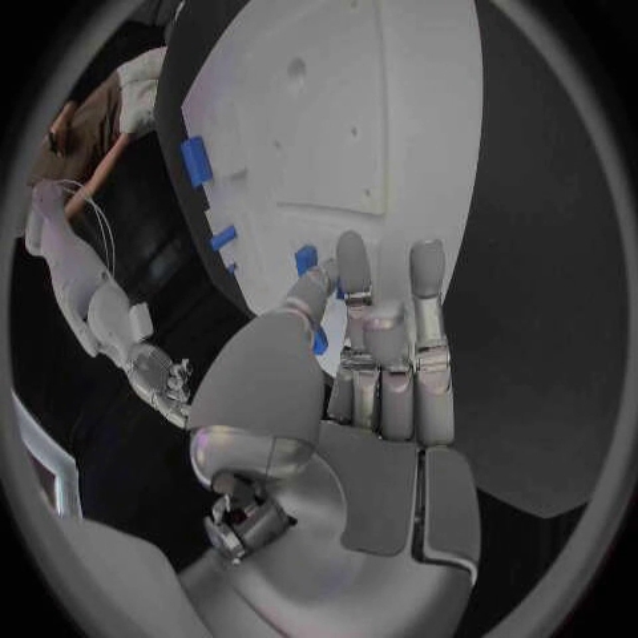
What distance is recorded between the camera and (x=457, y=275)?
100 mm

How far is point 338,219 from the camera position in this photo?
13.4 cm

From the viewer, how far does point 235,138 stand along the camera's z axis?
0.453 ft

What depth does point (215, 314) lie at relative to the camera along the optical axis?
45.88 inches

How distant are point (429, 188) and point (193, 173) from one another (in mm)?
293

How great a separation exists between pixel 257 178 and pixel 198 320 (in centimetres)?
129.9

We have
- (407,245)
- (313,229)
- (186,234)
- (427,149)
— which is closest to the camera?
(427,149)

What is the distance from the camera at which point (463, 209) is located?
0.076 metres

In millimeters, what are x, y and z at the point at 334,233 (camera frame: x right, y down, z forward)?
(8, -54, 136)

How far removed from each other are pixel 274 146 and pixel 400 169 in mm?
104

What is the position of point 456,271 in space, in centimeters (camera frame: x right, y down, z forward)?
(8.7, -2.5, 9.9)

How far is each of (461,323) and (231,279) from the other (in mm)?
470

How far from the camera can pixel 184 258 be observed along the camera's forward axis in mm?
974

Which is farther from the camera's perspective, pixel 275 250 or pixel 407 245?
pixel 275 250

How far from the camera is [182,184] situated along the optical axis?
0.336m

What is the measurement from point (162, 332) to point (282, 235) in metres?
1.527

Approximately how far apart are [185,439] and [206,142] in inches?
37.71

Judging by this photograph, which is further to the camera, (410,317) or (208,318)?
(208,318)

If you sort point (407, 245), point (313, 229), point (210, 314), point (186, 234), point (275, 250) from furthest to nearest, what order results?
1. point (210, 314)
2. point (186, 234)
3. point (275, 250)
4. point (313, 229)
5. point (407, 245)

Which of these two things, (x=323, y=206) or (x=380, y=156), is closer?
(x=380, y=156)

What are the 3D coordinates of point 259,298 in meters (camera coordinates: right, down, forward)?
(-0.123, -0.034, 0.338)

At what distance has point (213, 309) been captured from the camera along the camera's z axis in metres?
1.203

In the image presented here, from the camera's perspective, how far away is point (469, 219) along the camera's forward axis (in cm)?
7.8
